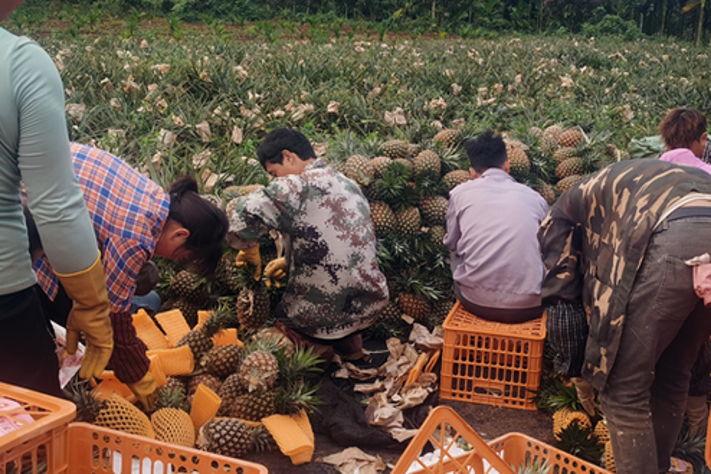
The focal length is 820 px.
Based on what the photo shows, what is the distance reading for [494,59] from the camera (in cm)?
1244

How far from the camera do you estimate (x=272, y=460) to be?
3.55 meters

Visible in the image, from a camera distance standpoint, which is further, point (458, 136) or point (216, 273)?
point (458, 136)

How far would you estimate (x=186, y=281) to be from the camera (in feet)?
14.9

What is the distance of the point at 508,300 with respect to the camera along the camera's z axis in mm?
4024

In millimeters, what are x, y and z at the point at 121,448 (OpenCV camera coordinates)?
(-520, 471, 1909)

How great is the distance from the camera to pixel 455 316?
13.6ft

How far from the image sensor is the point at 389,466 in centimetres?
336

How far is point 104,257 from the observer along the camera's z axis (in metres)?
2.78

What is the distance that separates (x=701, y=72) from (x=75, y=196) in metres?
13.1

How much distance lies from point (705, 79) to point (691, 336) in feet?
34.6

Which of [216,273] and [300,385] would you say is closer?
[300,385]

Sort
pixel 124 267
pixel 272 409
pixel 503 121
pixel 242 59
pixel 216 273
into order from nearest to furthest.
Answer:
pixel 124 267, pixel 272 409, pixel 216 273, pixel 503 121, pixel 242 59

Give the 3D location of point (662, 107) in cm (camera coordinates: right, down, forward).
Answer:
(389, -164, 1003)

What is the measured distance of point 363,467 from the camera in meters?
3.36

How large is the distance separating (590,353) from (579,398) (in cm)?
97

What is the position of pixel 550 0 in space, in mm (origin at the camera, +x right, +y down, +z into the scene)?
(7773, -9415, 31697)

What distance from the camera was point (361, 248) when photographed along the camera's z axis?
4188 mm

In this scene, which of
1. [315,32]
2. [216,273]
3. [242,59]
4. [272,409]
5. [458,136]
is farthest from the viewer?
[315,32]

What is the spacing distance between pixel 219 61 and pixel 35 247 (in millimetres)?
6130

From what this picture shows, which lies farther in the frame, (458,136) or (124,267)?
(458,136)

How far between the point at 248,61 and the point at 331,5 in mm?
23693

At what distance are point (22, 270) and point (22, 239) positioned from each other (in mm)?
77
